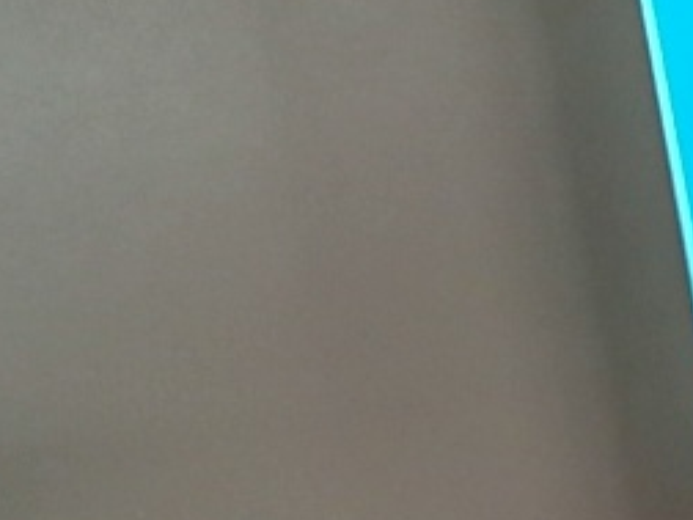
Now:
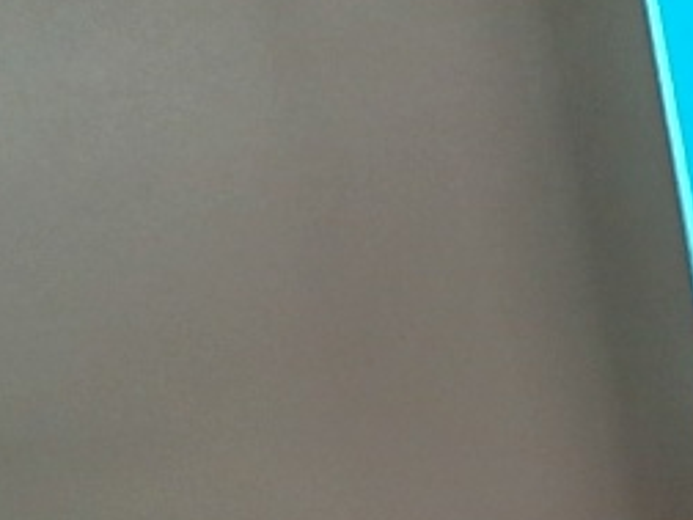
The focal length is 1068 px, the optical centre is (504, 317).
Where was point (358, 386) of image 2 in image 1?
[356, 387]
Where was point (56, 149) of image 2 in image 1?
[53, 151]
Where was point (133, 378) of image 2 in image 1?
[131, 379]
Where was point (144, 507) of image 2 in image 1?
[142, 508]
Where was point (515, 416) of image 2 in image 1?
[512, 417]
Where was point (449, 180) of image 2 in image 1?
[446, 181]
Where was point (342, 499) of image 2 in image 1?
[339, 500]
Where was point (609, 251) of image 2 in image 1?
[605, 252]
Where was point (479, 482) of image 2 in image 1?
[477, 483]
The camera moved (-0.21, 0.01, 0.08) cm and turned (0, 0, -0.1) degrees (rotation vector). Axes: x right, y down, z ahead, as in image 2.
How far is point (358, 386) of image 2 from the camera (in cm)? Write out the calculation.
In image 1: (356, 387)
Lens distortion: small
Without the rotation = (356, 387) rotated by (0, 0, 0.1) degrees = (356, 387)
Disparity in x = 356 - 358 = -2 px, too small to triangulate
Estimated depth ≈ 56.4 cm
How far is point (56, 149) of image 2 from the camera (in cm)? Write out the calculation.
In image 1: (53, 151)
Lens distortion: small
Without the rotation = (53, 151) rotated by (0, 0, 0.1) degrees = (53, 150)
Disparity in x = 53 - 56 = -3 px, too small to triangulate
Estimated depth ≈ 54.6 cm
